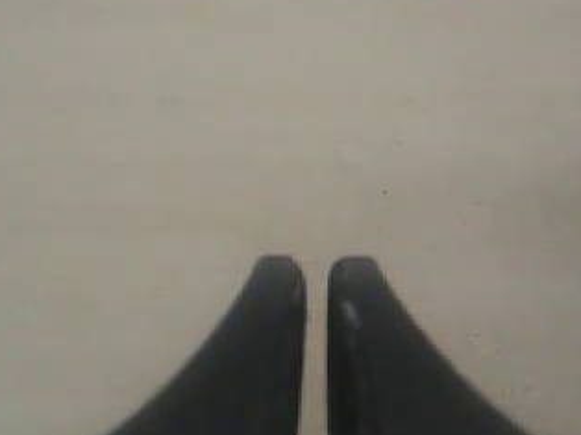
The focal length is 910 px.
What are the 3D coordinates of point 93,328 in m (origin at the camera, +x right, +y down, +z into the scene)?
(-0.078, 0.043, 0.373)

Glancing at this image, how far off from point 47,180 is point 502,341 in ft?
0.757

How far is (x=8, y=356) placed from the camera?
0.364m

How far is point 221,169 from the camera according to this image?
1.493 ft

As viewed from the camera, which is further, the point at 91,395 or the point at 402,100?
the point at 402,100

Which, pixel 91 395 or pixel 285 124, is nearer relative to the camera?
pixel 91 395

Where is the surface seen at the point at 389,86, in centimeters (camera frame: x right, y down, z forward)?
(5.6, -7.5, 51.3)

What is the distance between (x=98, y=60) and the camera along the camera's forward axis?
0.549 meters

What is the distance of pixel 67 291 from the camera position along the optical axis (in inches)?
15.37

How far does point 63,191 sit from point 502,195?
21.0 centimetres

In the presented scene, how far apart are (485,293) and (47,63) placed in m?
0.308

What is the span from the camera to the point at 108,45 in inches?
22.21

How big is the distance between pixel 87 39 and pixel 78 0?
6.2 cm

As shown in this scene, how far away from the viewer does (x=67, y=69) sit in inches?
21.28

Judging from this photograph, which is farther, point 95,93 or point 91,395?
point 95,93

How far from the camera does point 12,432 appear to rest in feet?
1.108

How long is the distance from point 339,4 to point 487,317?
0.975 feet

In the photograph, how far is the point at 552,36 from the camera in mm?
554

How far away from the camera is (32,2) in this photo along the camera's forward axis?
2.020ft

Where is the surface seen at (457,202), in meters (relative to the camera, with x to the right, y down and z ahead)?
(0.079, -0.007, 0.428)

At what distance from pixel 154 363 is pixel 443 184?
0.165 metres
